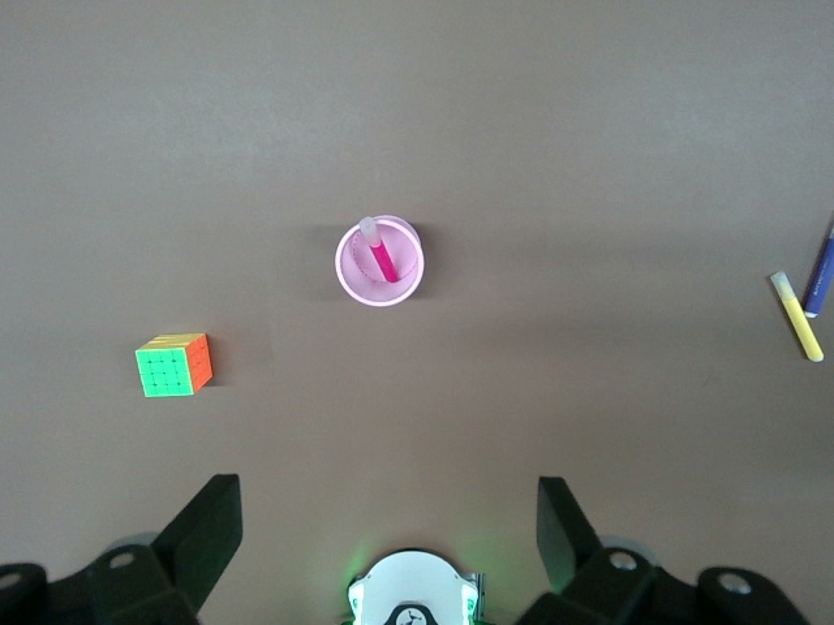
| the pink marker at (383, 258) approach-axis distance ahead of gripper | 393 mm |
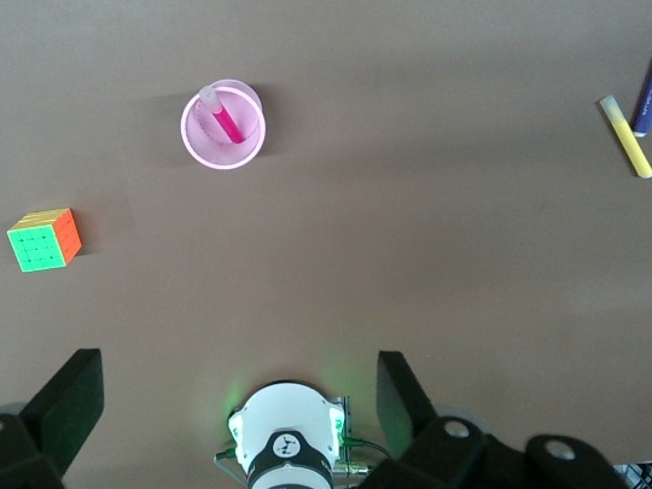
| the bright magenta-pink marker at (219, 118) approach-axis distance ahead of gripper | 370 mm |
